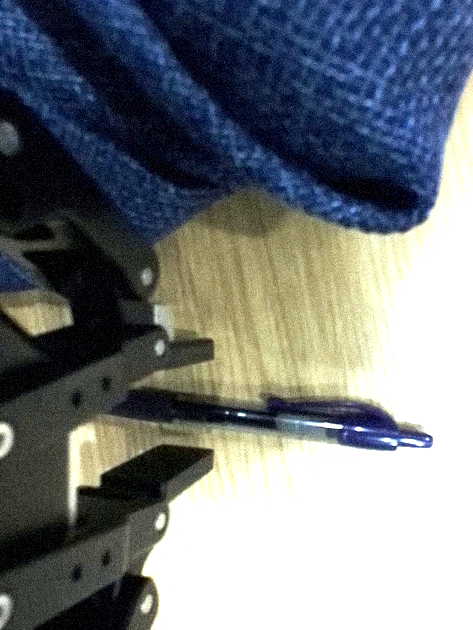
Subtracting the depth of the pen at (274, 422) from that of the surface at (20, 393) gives -89 millimetres.
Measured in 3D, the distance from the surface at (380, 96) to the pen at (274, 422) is 106 millimetres.
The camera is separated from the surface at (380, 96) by 91 millimetres.
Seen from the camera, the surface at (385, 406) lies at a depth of 162 millimetres.
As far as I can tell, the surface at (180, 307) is 178 millimetres from the camera.
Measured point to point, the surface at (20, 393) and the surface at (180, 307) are 107 millimetres apart.
